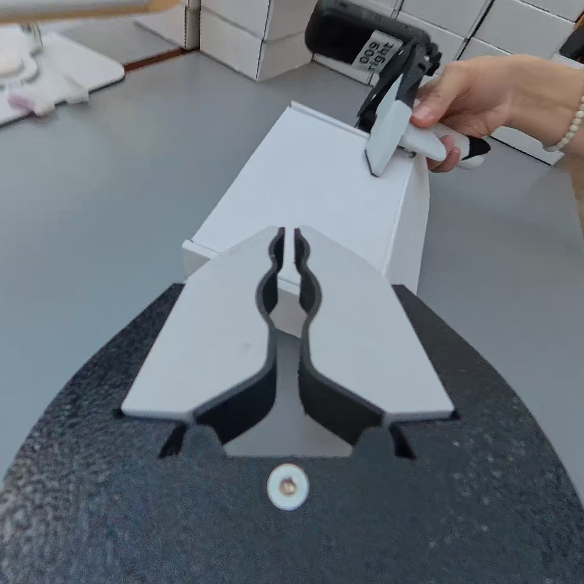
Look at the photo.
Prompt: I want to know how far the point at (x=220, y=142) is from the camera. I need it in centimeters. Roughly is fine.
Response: About 35 centimeters.

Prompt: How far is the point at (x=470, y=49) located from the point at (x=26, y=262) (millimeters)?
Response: About 599 millimeters.

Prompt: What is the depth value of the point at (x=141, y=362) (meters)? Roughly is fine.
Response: About 0.07 meters.

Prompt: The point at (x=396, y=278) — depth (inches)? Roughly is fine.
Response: About 8 inches.

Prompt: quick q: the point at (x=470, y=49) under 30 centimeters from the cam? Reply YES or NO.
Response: NO.

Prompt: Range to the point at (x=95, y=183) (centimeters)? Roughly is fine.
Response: About 28 centimeters.

